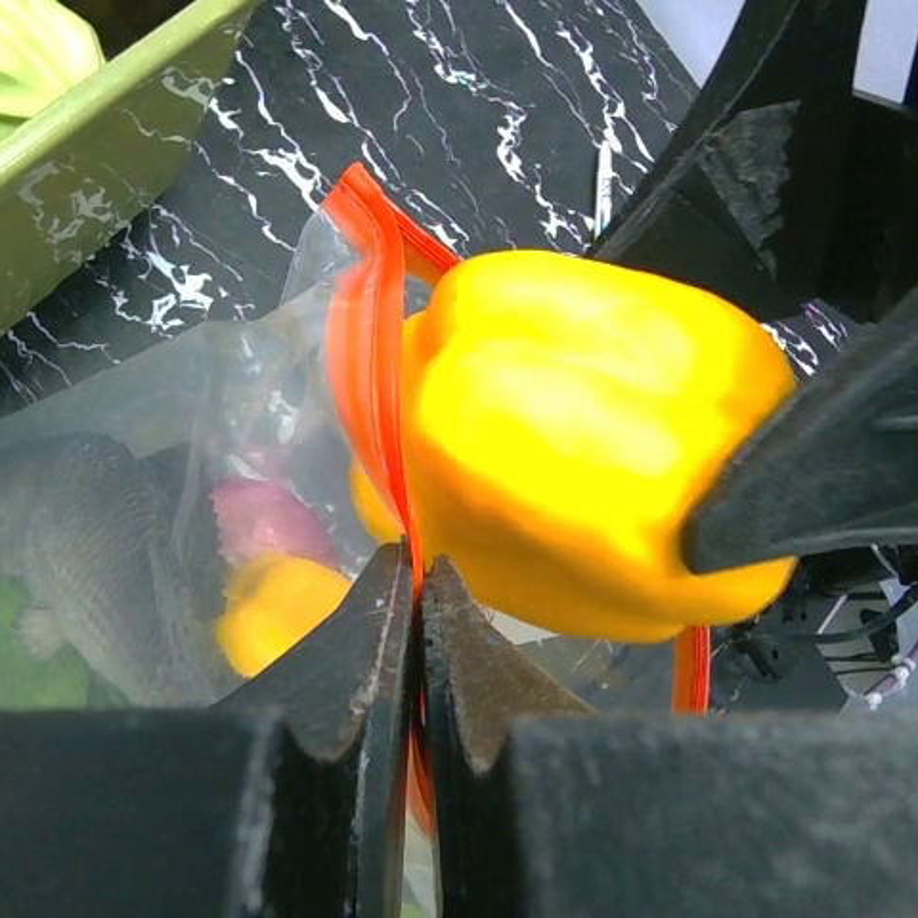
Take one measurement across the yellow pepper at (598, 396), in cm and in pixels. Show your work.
True size ≈ 7.0 cm
Edges: (598, 262), (598, 637)
Size in pixels = 637 − 262 = 375 px
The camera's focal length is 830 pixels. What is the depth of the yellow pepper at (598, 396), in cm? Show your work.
Depth = focal length × true size ÷ size in pixels = 830 × 7.0 ÷ 375 = 15.5 cm
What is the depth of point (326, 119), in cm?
48.6
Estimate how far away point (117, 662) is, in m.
0.337
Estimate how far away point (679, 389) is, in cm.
14.3
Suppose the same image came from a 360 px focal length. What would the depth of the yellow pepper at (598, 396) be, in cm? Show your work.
Depth = focal length × true size ÷ size in pixels = 360 × 7.0 ÷ 375 = 6.7 cm
